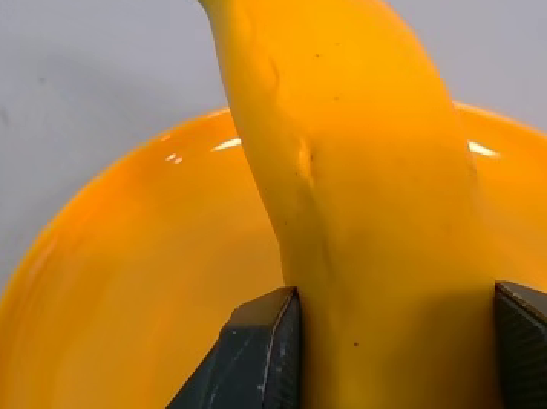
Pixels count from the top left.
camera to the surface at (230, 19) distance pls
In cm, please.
The depth of the surface at (230, 19) is 11.1 centimeters.
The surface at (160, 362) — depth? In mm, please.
The camera sees the surface at (160, 362) at a depth of 172 millimeters.
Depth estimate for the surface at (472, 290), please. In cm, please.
From the viewpoint of this photo, the surface at (472, 290) is 9.2 centimeters away.
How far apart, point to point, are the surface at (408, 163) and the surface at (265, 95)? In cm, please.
The distance of the surface at (408, 163) from the surface at (265, 95) is about 2.6 centimeters.
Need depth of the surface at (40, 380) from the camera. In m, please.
The surface at (40, 380) is at a depth of 0.162 meters.
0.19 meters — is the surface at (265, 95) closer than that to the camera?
yes
